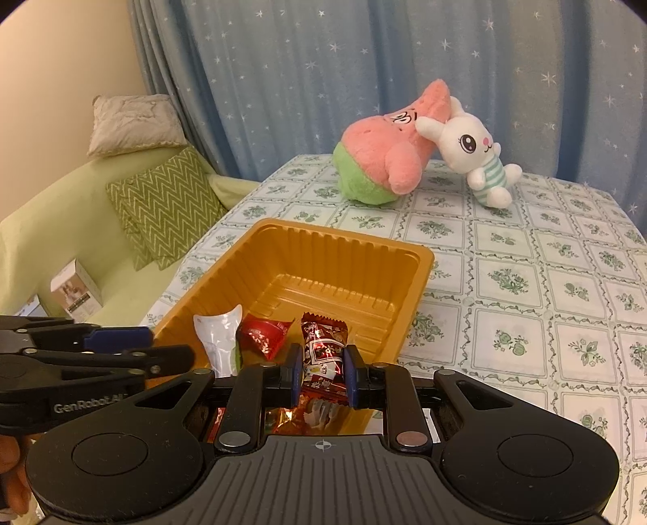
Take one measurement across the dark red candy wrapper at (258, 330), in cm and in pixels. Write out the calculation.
Actual size ≈ 4.7 cm
Opposite edges: (240, 323), (284, 341)
Size in the image = √((284 - 240)² + (341 - 323)²) = 48 px
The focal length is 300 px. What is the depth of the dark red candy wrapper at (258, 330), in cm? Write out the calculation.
Distance from the camera = focal length × actual size / size in the image = 300 × 4.7 / 48 = 29.4 cm
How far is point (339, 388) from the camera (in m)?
0.125
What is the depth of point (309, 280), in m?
0.366
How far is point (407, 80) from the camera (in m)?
0.656
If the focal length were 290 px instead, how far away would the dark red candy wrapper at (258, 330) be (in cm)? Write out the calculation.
Distance from the camera = focal length × actual size / size in the image = 290 × 4.7 / 48 = 28.4 cm
